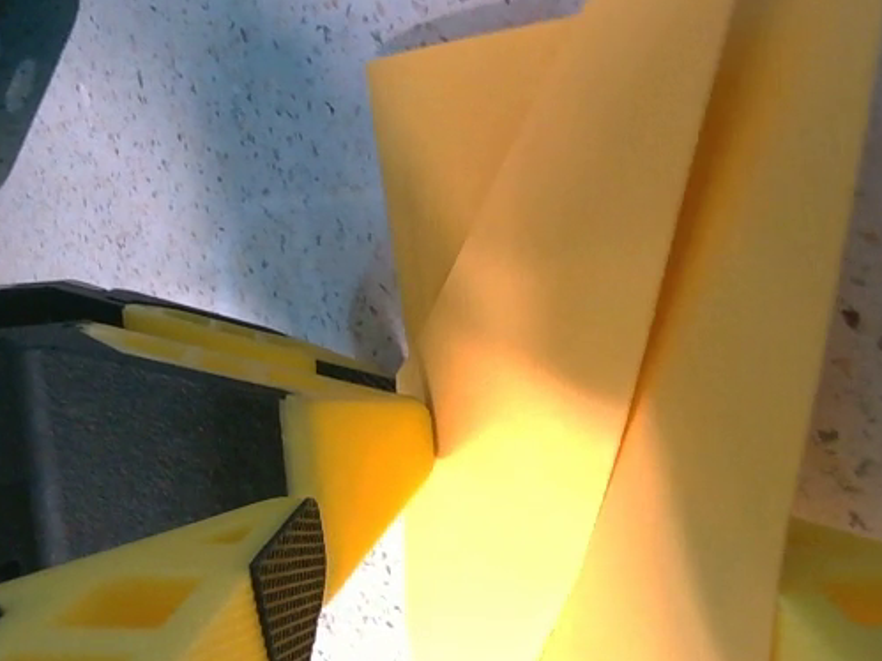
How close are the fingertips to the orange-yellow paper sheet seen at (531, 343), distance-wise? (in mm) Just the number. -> 30
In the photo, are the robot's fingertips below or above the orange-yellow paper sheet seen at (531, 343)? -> below
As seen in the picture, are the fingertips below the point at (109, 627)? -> no
